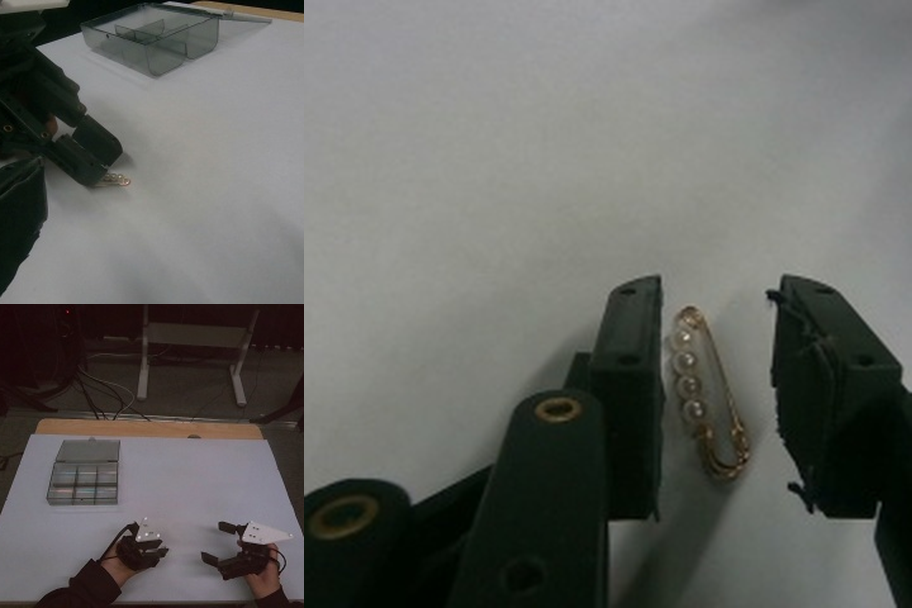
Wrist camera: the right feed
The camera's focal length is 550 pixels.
What does the gold pin @ x=707, y=393 measure lengthwise (m)?
=> 0.04 metres.
Depth to the gold pin @ x=707, y=393, please.
[A] 0.22 metres [B] 0.41 metres [C] 0.12 metres
=> [C] 0.12 metres
